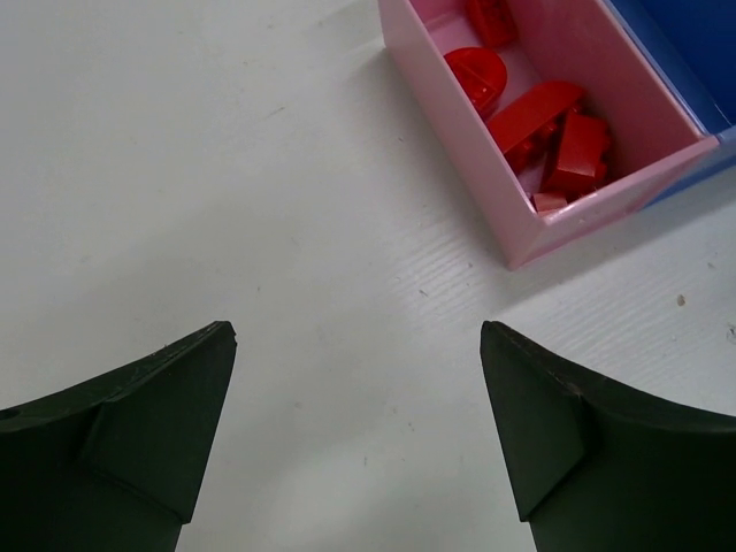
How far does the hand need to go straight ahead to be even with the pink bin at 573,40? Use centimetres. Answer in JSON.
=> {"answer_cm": 14.5}
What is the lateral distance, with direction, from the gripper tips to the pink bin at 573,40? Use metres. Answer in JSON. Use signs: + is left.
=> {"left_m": -0.104}
